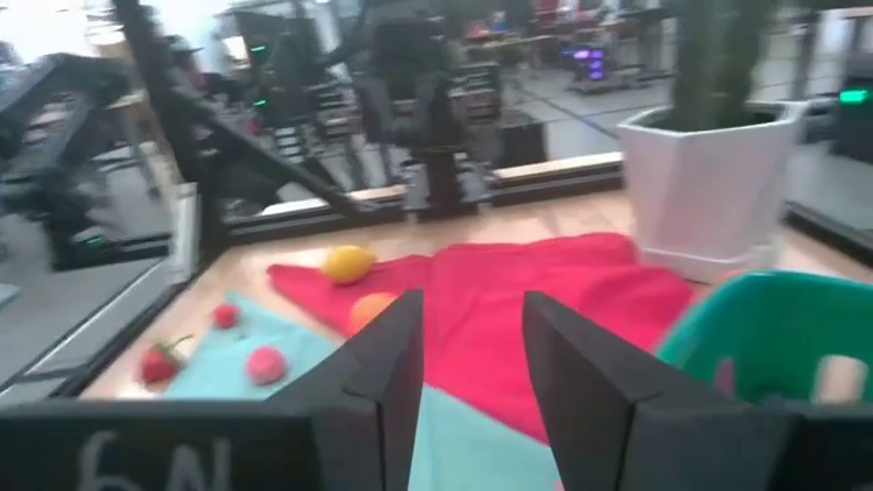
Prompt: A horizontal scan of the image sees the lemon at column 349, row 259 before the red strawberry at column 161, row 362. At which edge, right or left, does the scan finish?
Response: left

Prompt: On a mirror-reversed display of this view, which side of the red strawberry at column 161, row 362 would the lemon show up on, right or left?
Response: left

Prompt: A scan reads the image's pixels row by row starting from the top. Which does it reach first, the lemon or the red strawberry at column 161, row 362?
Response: the lemon

